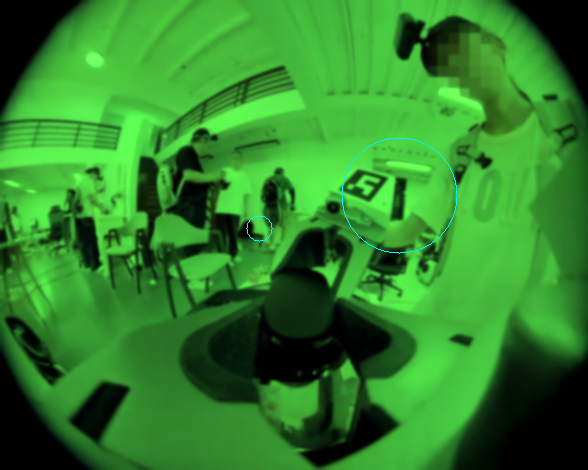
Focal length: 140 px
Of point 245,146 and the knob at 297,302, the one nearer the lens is the knob at 297,302.
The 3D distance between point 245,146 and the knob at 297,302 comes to 3.48 meters.
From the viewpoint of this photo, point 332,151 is 2.76 meters away.
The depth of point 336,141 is 2.69 meters.
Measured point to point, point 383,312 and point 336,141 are 3.45 meters apart.
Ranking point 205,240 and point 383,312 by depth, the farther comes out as point 205,240.
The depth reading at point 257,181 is 3.36 meters.
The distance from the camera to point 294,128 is 2.49 meters.
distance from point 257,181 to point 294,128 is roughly 1.56 meters
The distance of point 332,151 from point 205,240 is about 2.97 meters.
